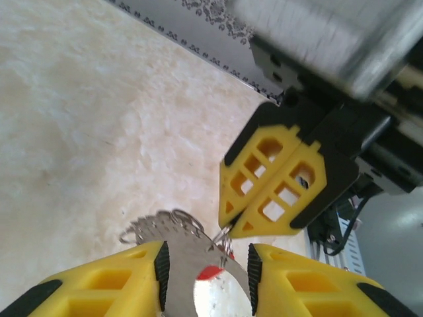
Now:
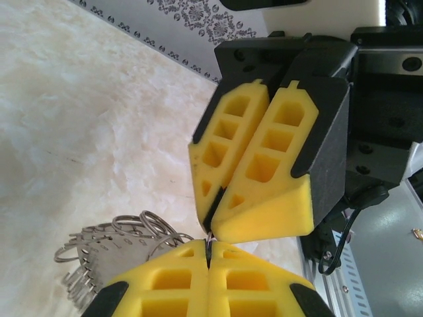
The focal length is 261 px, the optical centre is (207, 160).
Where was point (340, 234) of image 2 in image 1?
[346, 222]
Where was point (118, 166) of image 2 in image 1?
[144, 149]
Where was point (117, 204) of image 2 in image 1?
[144, 181]
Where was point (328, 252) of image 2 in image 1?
[332, 236]
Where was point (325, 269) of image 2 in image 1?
[329, 251]
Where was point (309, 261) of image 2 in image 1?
[314, 243]
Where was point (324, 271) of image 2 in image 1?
[328, 253]
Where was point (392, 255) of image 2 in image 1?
[398, 244]
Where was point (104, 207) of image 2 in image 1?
[133, 182]
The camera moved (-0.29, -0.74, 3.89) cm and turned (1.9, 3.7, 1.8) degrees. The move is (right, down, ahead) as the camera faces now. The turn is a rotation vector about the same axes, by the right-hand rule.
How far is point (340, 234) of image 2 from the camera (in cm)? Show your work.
In image 1: (346, 222)
Lens distortion: small
With the camera's turn undone = (346, 222) rotated by (-1.9, -3.7, -1.8) degrees = (328, 225)
Shift in x = 328 - 340 = -12 px
Pixels from centre = 328 - 207 = 121 px
Depth = (focal length * move right - pixels from centre * move ahead) / shift = (261 * (-0.29) - 121 * 3.89) / (-12) = (-75.69 - 470.69) / (-12) = -546.38 / (-12) = 45.5 cm
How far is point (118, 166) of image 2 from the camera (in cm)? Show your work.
In image 1: (144, 149)
Lens distortion: small
With the camera's turn undone = (144, 149) rotated by (-1.9, -3.7, -1.8) degrees = (126, 160)
Shift in x = 126 - 118 = 8 px, too small to triangulate
Estimated depth: about 30.1 cm
